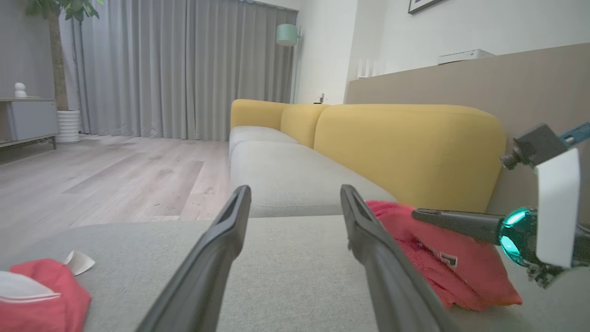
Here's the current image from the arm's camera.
Q: Compare the depth of the spot at (271, 245) and the spot at (419, 117). Which is farther?
[A] the spot at (419, 117)
[B] the spot at (271, 245)
A: A
Q: What distance is the spot at (91, 42) from the camera at?
[A] 285 cm
[B] 465 cm
[C] 759 cm
[D] 1239 cm
A: A
Q: quick q: the spot at (142, 279) farther from cam than the spot at (315, 26)?
[A] Yes
[B] No
A: B
Q: What's the distance to the spot at (218, 205) from the camera position?
[A] 205 cm
[B] 138 cm
A: B
Q: Where along the depth axis is the spot at (169, 195), counting from the camera?
[A] 66 cm
[B] 144 cm
A: B
Q: Measure the straight-line distance from the spot at (271, 245) to the spot at (169, 195).
[A] 46 cm
[B] 132 cm
[C] 93 cm
[D] 65 cm
A: B
Q: Distance from the spot at (218, 205) to the spot at (315, 26)?
[A] 251 cm
[B] 544 cm
[C] 2556 cm
[D] 1179 cm
A: A
